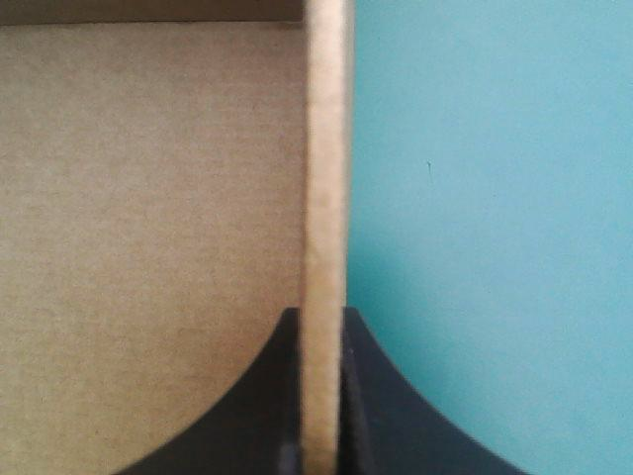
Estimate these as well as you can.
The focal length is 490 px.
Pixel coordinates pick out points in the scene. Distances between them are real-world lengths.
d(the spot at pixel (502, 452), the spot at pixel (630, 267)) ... 14.3 cm
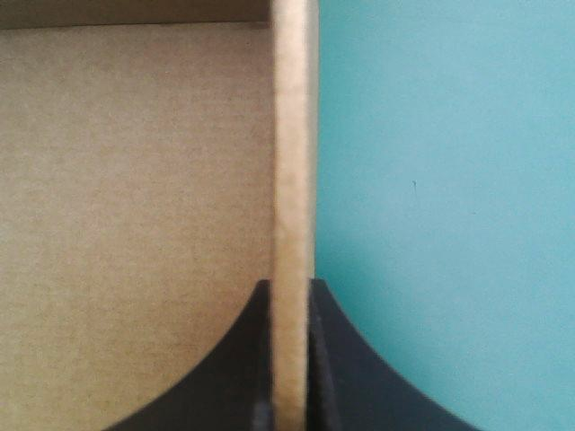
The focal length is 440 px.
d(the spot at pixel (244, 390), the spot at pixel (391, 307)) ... 28.6 cm
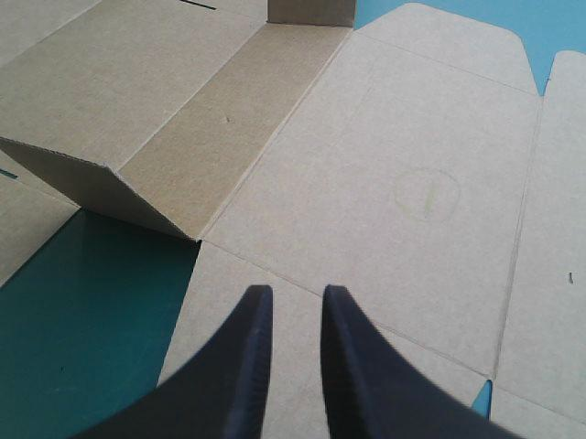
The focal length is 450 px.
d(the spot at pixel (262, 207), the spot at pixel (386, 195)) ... 9.0 cm
